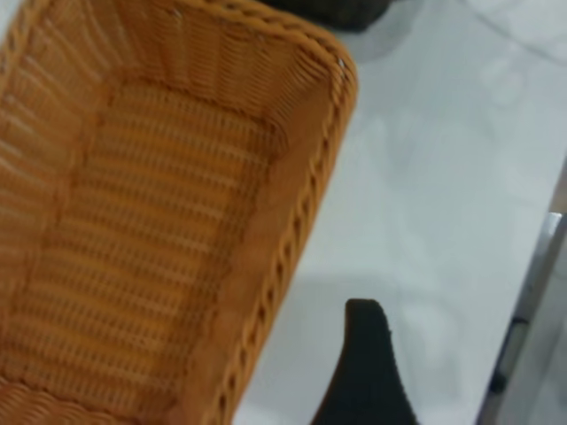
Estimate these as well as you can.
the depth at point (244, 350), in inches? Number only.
10.5
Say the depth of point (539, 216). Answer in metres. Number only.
0.383
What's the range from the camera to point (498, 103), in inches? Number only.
15.5
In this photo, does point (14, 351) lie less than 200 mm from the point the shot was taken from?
No.
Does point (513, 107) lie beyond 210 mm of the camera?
Yes.
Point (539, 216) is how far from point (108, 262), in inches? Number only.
11.6
